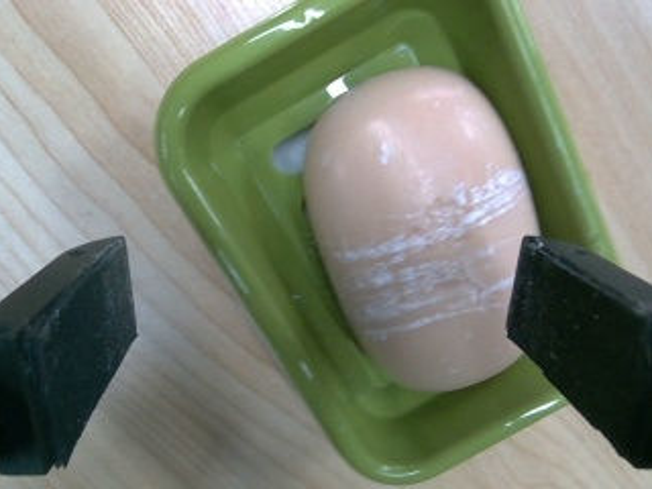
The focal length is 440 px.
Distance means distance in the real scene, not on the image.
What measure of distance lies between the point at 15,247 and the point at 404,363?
125 mm

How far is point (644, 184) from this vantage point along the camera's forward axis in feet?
0.530

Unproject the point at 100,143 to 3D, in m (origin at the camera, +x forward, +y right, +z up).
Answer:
(0.131, -0.069, 0.031)

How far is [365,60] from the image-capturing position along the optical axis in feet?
0.427

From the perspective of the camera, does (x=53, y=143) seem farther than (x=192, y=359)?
No

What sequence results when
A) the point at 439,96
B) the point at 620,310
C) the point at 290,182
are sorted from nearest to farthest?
the point at 620,310 < the point at 439,96 < the point at 290,182

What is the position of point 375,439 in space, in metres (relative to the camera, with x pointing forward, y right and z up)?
(0.133, 0.015, -0.058)

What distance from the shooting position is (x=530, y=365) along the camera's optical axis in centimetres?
13.8

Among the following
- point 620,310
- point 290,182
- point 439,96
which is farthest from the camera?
point 290,182

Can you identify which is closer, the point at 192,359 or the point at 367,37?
the point at 367,37

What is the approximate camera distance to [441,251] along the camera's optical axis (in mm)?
113

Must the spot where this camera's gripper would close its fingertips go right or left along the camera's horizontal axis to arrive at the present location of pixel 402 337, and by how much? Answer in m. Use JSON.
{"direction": "right", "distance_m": 0.019}

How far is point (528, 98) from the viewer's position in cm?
11.2

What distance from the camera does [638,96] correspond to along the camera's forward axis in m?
0.154

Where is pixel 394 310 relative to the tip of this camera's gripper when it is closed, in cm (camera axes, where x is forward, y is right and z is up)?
(0.6, 1.7, -1.1)

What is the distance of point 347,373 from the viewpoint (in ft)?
0.472

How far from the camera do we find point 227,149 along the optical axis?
0.125 meters

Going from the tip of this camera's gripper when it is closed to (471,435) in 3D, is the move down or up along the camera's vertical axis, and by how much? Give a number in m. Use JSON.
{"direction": "down", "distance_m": 0.048}

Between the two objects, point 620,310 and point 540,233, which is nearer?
point 620,310

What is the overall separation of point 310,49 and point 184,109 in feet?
0.121

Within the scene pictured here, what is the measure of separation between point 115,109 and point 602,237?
0.142 metres

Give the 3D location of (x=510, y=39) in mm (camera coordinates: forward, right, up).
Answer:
(107, 43, 48)

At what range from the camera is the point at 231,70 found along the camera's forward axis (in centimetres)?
9.9

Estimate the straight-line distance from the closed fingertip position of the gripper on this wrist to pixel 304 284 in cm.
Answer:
2.7

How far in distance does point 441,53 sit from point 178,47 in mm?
76

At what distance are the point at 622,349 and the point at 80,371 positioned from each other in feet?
0.277
